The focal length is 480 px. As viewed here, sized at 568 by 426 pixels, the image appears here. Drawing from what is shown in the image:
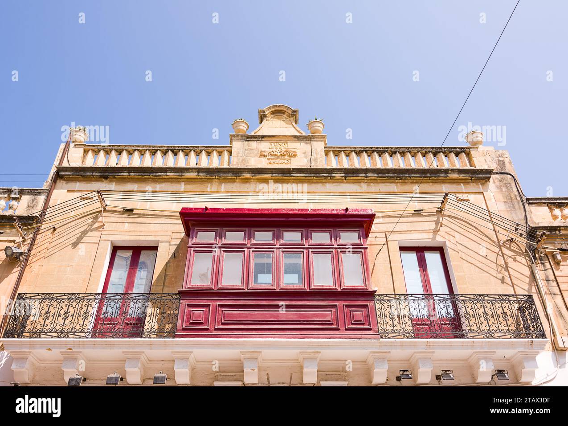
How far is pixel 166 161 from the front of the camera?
36.5 ft

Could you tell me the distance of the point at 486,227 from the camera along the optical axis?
10088mm

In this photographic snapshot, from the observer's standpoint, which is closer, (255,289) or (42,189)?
(255,289)

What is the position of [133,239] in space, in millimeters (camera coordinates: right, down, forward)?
(-3039, 534, 9673)

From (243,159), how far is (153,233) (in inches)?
109

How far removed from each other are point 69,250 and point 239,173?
383 cm

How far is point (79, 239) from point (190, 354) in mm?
3685

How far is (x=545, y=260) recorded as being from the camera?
31.5 feet

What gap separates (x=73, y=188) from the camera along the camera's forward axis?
415 inches

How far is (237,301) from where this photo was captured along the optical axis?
8279mm

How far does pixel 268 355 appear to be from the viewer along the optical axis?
25.7ft

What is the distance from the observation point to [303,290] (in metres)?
8.37

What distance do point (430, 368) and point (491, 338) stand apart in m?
1.22

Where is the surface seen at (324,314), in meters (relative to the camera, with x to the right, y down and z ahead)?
(0.68, 1.73, 8.18)

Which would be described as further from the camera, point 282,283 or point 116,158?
point 116,158

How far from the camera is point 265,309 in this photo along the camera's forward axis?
26.9ft

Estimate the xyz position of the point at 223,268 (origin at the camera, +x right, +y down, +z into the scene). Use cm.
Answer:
(-110, 101, 872)

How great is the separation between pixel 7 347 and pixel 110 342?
1.66 metres

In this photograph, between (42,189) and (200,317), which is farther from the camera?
(42,189)

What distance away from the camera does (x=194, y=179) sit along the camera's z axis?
35.2ft
